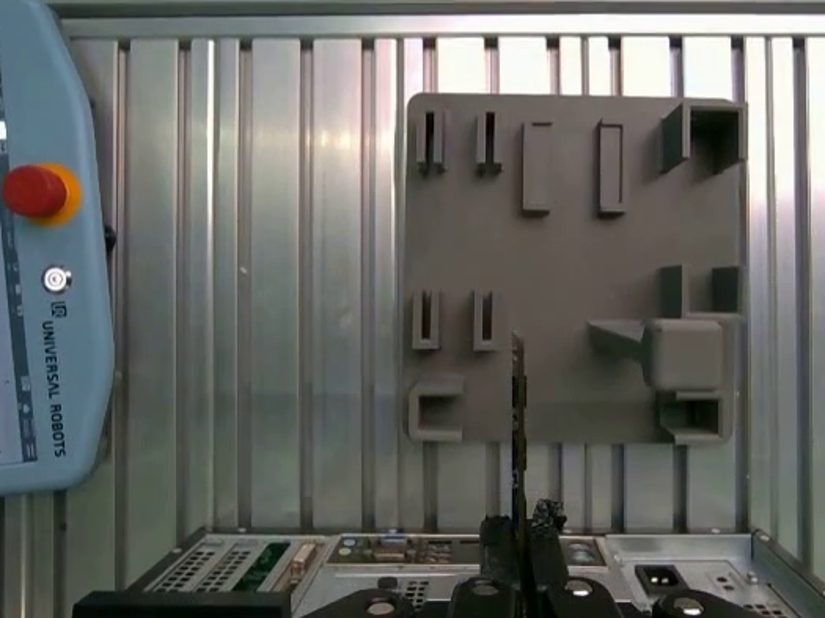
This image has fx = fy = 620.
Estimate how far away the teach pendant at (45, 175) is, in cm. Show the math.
Actual span ≈ 28.6 cm
Edge pixels: (45, 5), (45, 489)
Apparent span = 489 - 5 = 484 px
Depth = focal length * actual span / apparent span = 620 * 28.6 / 484 = 36.6 cm
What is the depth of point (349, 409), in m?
0.39
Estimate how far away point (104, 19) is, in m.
0.40
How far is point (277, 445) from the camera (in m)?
0.39
